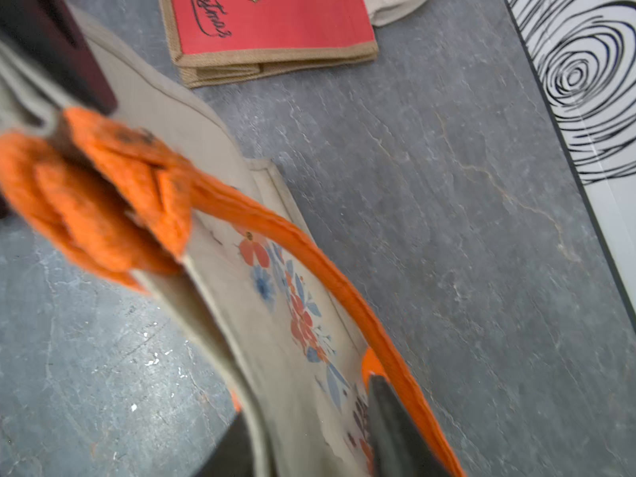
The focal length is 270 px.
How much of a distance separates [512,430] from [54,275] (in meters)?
0.517

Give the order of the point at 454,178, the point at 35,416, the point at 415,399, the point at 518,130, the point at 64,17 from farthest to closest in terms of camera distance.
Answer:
1. the point at 518,130
2. the point at 454,178
3. the point at 35,416
4. the point at 415,399
5. the point at 64,17

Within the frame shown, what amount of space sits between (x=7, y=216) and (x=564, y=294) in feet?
2.112

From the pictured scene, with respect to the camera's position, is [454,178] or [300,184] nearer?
[300,184]

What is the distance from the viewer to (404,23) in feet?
1.249

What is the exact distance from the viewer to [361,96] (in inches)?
13.83

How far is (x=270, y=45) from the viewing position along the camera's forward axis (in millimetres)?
317

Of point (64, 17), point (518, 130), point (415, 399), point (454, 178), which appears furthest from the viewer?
point (518, 130)

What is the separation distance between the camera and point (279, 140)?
32.7 cm

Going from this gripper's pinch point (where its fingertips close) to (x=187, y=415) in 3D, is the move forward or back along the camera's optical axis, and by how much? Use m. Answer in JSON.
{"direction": "forward", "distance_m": 0.171}

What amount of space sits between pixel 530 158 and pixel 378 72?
23.9cm

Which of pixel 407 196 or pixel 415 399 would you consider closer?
pixel 415 399

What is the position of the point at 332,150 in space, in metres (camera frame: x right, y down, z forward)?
(0.018, -0.102, 0.333)

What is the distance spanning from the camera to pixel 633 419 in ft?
1.047

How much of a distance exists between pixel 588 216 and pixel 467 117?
210 millimetres

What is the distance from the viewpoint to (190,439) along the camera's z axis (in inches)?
10.36

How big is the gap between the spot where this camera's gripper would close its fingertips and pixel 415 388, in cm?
7.7

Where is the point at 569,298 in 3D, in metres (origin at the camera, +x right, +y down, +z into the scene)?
(0.322, 0.072, 0.337)

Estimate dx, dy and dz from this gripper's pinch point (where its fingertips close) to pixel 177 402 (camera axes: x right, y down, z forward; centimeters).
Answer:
(-14.2, 10.1, 17.2)

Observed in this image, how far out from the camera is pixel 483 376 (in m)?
0.307

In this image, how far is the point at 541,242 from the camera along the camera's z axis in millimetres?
346

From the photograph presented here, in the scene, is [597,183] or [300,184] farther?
[597,183]

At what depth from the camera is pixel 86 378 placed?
262 mm

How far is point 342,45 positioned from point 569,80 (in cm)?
34.5

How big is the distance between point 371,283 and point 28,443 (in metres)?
0.356

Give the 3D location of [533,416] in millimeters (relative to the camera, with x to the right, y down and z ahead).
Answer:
(250, 192, 306)

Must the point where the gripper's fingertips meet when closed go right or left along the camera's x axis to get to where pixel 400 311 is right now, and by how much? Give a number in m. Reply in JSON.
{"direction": "right", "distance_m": 0.093}
